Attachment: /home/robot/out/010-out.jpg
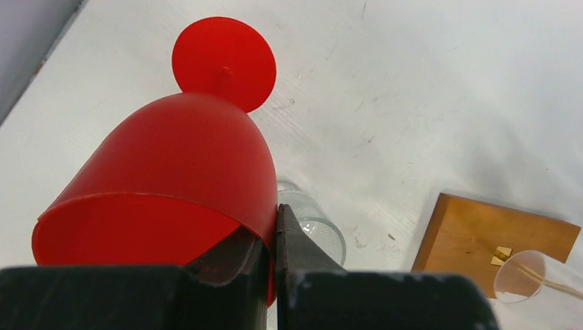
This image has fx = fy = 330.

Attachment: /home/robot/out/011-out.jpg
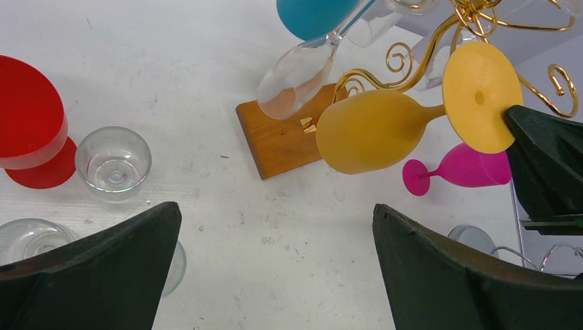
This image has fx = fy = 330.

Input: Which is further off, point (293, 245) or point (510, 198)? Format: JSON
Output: {"estimate": "point (510, 198)"}
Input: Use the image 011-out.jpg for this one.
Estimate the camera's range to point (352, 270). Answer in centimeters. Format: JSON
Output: {"estimate_cm": 54}
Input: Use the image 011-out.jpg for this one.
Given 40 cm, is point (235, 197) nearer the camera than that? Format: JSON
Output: {"estimate": false}
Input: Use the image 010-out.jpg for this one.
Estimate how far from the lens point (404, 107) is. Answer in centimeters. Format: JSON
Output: {"estimate_cm": 36}
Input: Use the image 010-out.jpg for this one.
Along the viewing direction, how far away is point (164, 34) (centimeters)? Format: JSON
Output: {"estimate_cm": 30}
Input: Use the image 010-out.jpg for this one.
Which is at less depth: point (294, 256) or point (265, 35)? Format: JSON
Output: {"estimate": "point (294, 256)"}
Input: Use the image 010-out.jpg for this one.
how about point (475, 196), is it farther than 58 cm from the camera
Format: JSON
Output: {"estimate": false}
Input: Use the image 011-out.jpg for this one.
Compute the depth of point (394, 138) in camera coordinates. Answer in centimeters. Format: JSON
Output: {"estimate_cm": 29}
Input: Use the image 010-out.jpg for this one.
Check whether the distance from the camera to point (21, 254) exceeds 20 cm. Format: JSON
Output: {"estimate": true}
